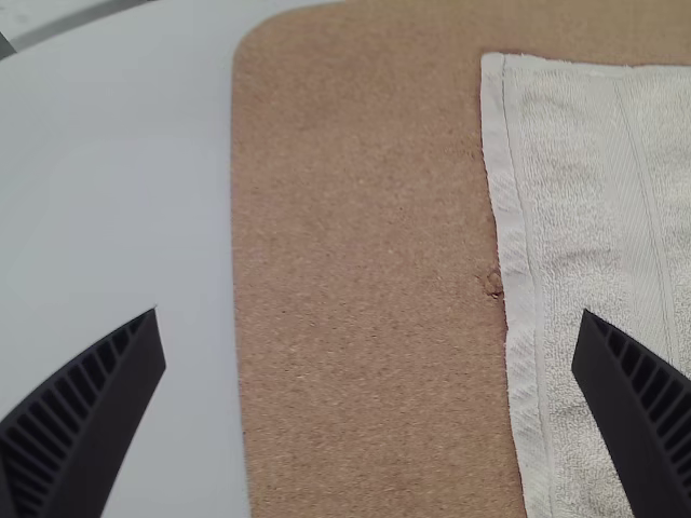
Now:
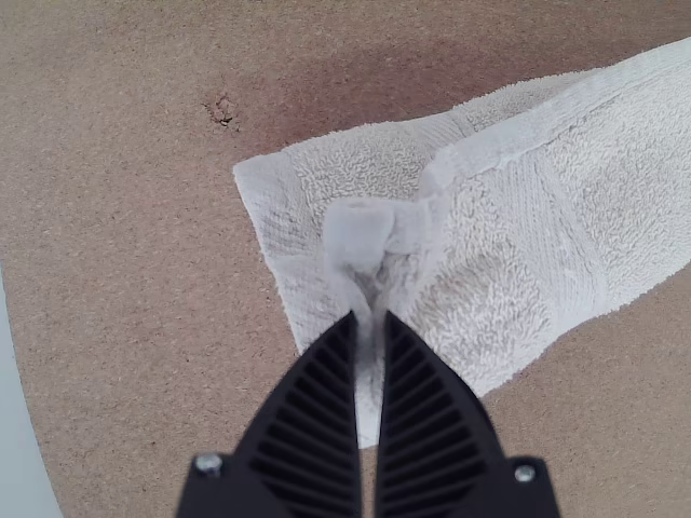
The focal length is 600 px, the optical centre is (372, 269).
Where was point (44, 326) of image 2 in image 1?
[290, 465]
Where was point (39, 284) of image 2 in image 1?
[289, 425]
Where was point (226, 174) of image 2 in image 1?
[495, 344]
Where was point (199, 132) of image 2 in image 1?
[470, 302]
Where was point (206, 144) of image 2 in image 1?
[477, 315]
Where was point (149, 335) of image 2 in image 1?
[407, 485]
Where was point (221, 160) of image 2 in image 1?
[492, 331]
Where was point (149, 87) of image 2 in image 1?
[420, 251]
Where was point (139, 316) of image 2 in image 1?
[399, 468]
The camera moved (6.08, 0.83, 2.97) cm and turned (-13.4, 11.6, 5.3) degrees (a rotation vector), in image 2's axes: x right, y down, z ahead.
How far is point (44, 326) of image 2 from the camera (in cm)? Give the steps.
Match in image 1: (290, 465)
Lens distortion: too large to triangulate
Depth: about 22.1 cm
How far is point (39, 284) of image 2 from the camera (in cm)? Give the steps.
Match in image 1: (289, 425)
Lens distortion: too large to triangulate
Depth: about 22.1 cm
